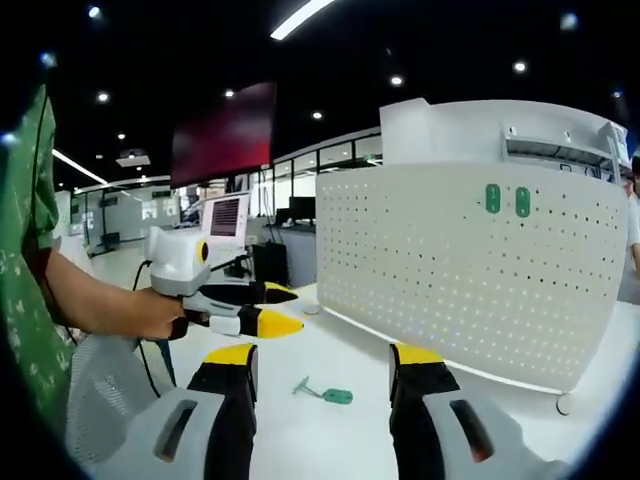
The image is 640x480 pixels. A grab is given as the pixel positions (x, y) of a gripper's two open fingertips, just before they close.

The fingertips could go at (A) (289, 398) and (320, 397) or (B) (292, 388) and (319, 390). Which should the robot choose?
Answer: B

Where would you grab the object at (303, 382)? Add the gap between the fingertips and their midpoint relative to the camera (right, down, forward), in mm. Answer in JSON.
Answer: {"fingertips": [[288, 389], [318, 387]], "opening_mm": 51, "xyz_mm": [-32, 235, 296]}

